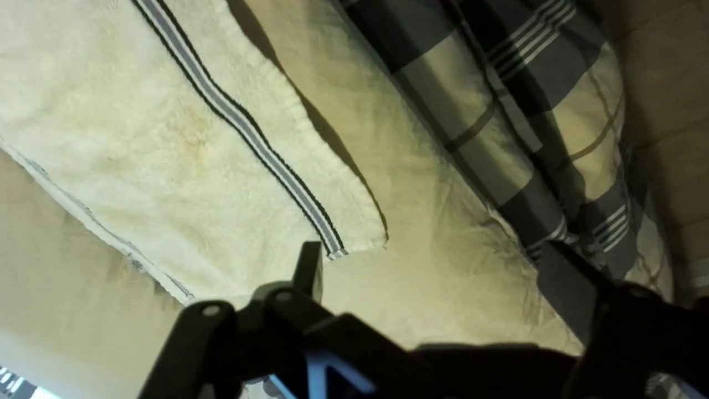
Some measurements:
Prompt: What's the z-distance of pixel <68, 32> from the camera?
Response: 263 millimeters.

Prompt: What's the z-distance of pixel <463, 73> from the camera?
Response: 346 millimeters.

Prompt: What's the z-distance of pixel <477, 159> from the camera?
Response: 360 millimeters.

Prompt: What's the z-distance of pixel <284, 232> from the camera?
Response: 314 millimeters.

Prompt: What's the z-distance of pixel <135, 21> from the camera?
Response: 248 millimeters.

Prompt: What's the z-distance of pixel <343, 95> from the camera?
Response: 259 millimeters.

